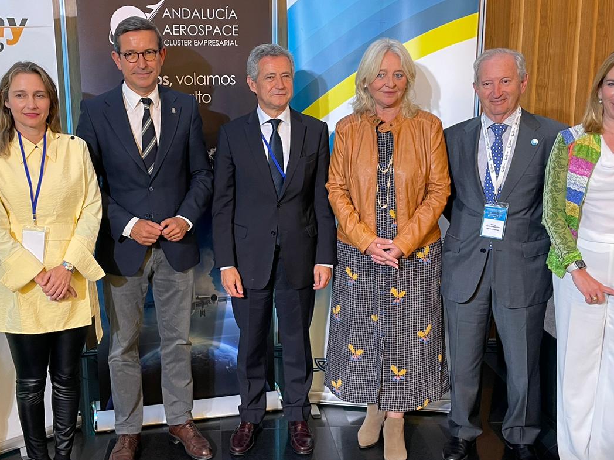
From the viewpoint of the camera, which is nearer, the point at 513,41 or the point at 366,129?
the point at 366,129

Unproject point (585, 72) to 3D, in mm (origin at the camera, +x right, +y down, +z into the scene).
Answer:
(1842, -1046, 4336)

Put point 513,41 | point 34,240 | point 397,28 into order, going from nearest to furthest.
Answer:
point 34,240, point 397,28, point 513,41

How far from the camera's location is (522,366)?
2849mm

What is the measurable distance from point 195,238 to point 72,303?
69 centimetres

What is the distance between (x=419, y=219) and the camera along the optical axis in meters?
2.77

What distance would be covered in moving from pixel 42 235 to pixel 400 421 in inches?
73.5

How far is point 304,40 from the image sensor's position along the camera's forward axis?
3464 mm

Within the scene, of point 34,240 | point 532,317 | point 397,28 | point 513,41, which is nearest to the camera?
point 34,240

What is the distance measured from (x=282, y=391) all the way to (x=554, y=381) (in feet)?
4.57

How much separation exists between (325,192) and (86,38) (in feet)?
4.87

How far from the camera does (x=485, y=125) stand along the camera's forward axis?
2815mm

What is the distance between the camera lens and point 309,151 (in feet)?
9.51

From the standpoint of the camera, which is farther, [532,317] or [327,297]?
[327,297]

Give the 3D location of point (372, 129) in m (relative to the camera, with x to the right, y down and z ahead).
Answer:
(0.29, -0.45, 2.84)

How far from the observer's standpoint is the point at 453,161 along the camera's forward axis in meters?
2.90

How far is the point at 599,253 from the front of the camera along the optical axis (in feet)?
8.18

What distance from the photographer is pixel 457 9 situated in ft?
11.3

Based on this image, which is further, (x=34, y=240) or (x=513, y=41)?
(x=513, y=41)

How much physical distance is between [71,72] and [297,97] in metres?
1.50

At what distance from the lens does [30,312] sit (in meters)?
2.36

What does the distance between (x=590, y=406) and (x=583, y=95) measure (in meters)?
2.48

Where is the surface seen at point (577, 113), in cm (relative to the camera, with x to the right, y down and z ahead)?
(182, -79, 440)
